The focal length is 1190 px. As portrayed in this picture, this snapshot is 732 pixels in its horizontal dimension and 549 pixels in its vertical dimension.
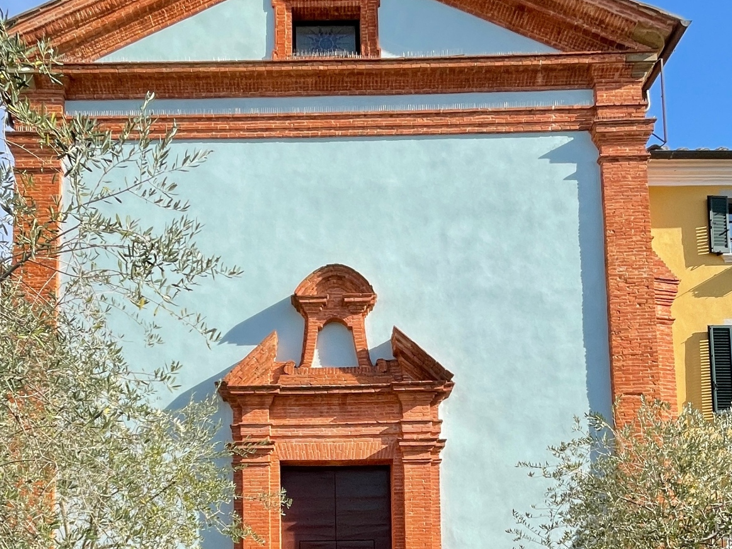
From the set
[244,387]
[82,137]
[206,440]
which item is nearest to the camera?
[82,137]

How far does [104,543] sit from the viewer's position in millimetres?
9383

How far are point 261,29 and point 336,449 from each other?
5.46 meters

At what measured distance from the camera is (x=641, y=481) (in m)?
9.90

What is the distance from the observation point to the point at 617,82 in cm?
1500

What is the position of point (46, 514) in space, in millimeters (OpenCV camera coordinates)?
(-2199, 1654, 8141)

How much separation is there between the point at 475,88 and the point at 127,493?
8.27 metres

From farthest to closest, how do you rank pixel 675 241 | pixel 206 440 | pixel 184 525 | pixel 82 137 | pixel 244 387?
pixel 675 241 > pixel 244 387 > pixel 206 440 > pixel 184 525 > pixel 82 137

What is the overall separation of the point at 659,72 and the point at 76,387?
1014cm

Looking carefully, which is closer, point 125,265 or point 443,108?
point 125,265

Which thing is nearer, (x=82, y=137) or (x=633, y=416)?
(x=82, y=137)

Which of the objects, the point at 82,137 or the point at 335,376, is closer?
the point at 82,137

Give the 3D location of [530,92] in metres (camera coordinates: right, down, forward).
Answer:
(2.08, -2.31, 15.10)

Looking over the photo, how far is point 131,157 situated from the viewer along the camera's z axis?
7.12m

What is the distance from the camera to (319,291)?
47.4 ft

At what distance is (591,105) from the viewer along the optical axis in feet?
49.3

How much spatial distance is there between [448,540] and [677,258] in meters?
8.33

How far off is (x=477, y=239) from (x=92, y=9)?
5689 mm

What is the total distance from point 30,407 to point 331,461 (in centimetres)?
673

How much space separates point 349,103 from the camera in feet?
49.6

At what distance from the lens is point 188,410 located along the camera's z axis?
11.1 m

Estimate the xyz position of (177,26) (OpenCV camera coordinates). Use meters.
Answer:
(-2.44, -3.21, 15.23)

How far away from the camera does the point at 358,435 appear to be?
14275 mm
